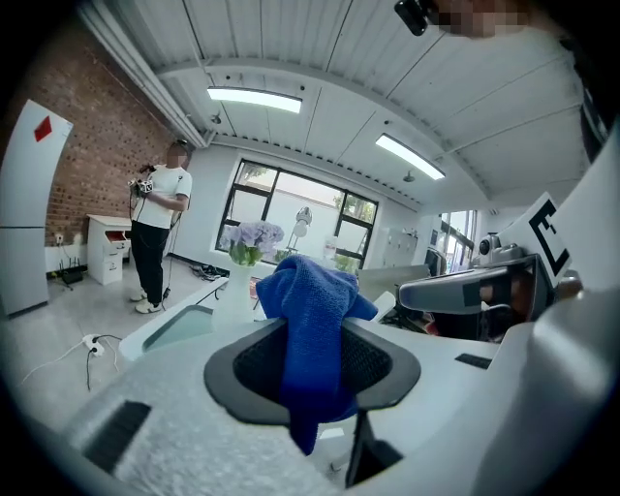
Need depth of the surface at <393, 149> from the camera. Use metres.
1.54 m
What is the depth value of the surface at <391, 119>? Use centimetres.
138 cm
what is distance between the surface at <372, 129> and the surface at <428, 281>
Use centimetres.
246 cm
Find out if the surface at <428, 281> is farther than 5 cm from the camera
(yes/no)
yes
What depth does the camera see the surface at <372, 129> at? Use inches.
66 in
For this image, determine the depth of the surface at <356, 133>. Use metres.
1.86 m
